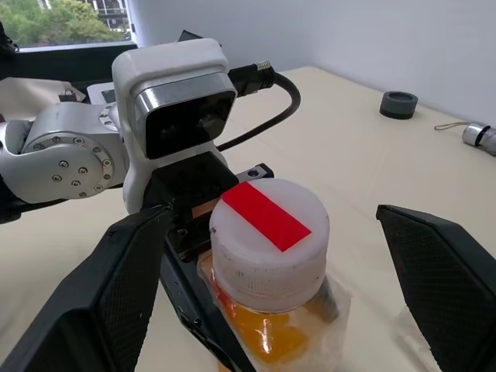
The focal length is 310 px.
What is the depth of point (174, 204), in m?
0.14
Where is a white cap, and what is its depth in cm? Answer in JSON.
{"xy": [267, 279], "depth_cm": 8.9}
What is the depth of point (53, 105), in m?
0.21
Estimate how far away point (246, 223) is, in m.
0.10
